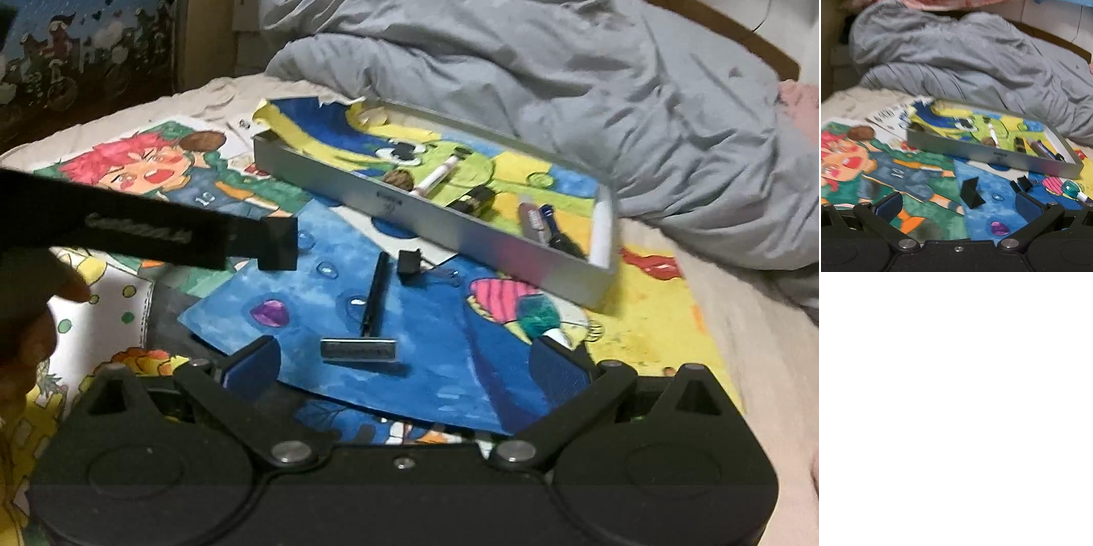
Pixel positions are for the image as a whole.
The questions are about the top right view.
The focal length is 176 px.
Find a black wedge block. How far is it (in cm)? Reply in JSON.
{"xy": [971, 194], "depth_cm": 21.1}
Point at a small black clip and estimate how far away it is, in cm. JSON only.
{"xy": [1025, 184], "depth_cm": 25.7}
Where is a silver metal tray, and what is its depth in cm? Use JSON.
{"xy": [976, 151], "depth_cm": 29.4}
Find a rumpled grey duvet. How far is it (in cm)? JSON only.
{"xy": [980, 67], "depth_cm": 52.0}
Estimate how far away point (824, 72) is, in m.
0.793
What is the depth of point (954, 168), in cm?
28.1
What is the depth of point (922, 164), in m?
0.275
